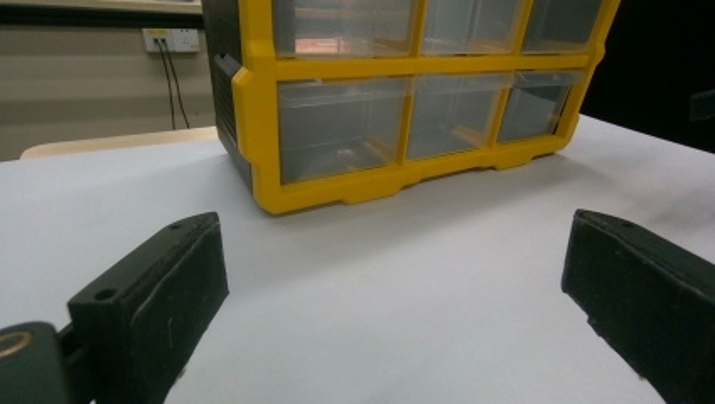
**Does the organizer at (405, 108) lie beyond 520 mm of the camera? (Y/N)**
N

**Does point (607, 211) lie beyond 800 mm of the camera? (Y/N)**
N

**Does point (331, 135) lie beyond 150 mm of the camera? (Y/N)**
Y

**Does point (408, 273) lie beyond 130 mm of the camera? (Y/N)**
Y

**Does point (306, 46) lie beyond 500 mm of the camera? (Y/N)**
N

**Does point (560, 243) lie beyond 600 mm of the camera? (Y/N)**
N

